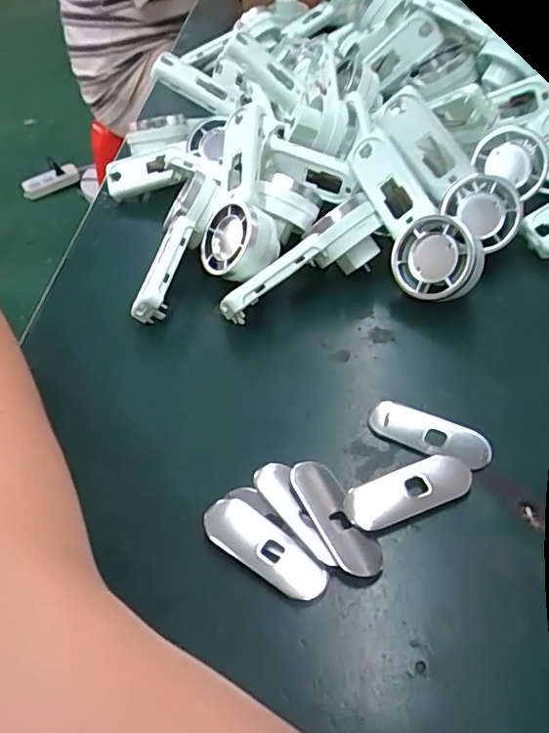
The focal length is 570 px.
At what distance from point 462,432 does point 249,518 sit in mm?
94

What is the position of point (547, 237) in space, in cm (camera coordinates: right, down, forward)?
(14.1, -6.7, 29.3)

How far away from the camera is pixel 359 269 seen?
11.73 inches

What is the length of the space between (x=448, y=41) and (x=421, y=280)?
0.177 meters

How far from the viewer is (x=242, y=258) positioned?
11.20 inches

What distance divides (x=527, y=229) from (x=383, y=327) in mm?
96

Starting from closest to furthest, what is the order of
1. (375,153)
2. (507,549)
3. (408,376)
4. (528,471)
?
(507,549) < (528,471) < (408,376) < (375,153)

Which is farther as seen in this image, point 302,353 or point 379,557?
point 302,353

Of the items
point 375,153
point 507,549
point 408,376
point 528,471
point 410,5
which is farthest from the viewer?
point 410,5

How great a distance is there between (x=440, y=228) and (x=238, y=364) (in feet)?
0.382

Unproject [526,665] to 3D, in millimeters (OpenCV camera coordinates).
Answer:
(78, 93, 177)

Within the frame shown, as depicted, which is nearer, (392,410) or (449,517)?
(449,517)

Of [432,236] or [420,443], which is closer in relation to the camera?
[420,443]

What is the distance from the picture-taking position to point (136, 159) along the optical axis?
14.34 inches

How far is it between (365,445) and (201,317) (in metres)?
0.113

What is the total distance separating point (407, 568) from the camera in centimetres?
20.3

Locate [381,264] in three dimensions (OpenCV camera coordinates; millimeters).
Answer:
(55, -52, 292)

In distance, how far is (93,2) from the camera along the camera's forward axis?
0.829 meters

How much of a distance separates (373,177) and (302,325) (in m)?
0.084

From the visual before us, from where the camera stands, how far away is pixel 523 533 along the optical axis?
207mm

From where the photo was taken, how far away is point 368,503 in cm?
21.6

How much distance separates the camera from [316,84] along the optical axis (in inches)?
14.65

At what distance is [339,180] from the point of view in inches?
12.21
